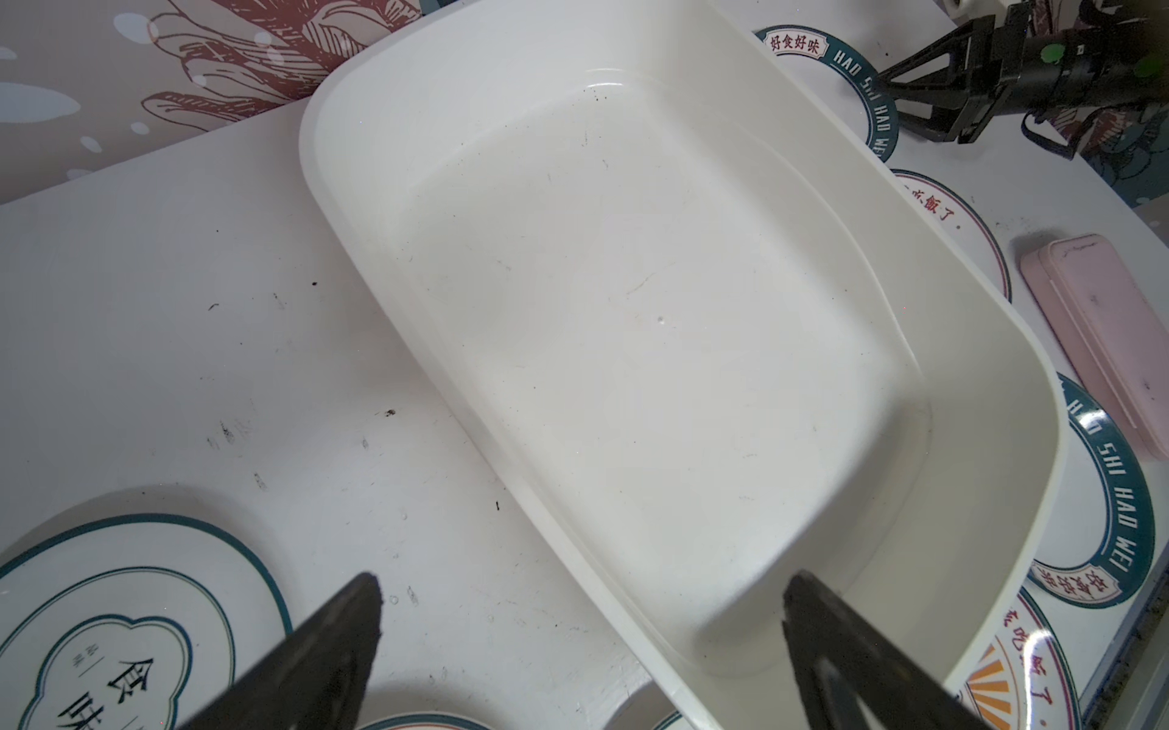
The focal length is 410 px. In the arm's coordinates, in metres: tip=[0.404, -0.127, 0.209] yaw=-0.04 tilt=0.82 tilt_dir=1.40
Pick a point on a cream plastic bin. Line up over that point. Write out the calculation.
Cream plastic bin: at (749, 389)
Spot straight below the gripper: (546, 555)
Error right in the image ~ 0.164 m
Error up in the image ~ 0.105 m
Image right, in the arm's axes = (cos(yaw), sin(yaw)) = (cos(-0.04), sin(-0.04)) = (0.999, -0.040)
Image up, in the arm's axes = (-sin(yaw), cos(yaw)) = (0.040, 0.999)
Move = error right * image right + error up * image up = 0.164 * (0.999, -0.040) + 0.105 * (0.040, 0.999) = (0.168, 0.098) m
New position = tip + move = (0.404, -0.127) + (0.168, 0.098) = (0.572, -0.029) m
Distance to move = sqrt(0.168**2 + 0.098**2) = 0.194 m
Already lined up (within 0.02 m)? 0.194 >= 0.02, so no
